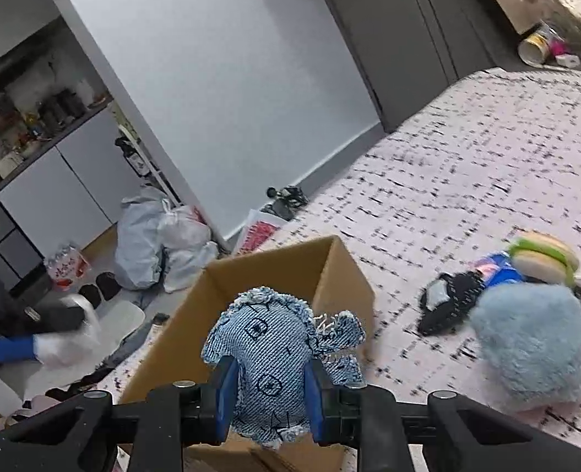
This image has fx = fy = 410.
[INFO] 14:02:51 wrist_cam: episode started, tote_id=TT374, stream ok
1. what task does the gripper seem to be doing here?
moving soft items in or out of a box
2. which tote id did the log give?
TT374
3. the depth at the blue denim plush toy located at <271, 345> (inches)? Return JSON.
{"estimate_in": 5.5}
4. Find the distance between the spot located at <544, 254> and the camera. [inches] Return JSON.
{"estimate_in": 8.7}
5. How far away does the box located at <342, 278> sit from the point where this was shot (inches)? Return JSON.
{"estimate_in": 12.3}
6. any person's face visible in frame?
no, none visible
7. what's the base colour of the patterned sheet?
The sheet is white.
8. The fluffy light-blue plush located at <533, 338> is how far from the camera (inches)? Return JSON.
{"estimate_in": 7.4}
